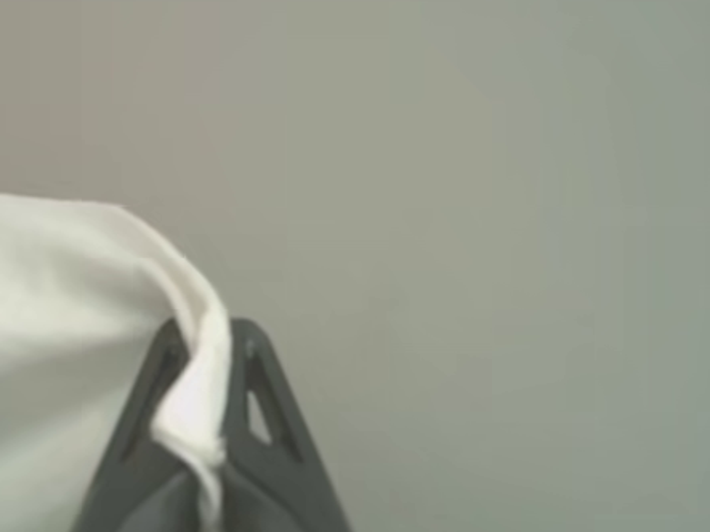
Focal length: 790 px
### How much is the distance from the spot at pixel 621,153 to the spot at pixel 327,140 (cm)? No need to be exact.
12

### How far does the spot at pixel 327,140 lie from the point of view of this shot (cm)? No need to be exact.
37

### How far away from the viewer does the spot at pixel 672,451 sit (cm)? No need to be exact.
46

### Depth check: which is nearer the camera, the spot at pixel 292,133 or the spot at pixel 399,322?
spot at pixel 292,133

### Camera distance of the spot at pixel 621,153 (cm)? No need to be exact.
36

### Checking: how far is the spot at pixel 24,178 from my camera right now (cm)? No need to be exact.
38

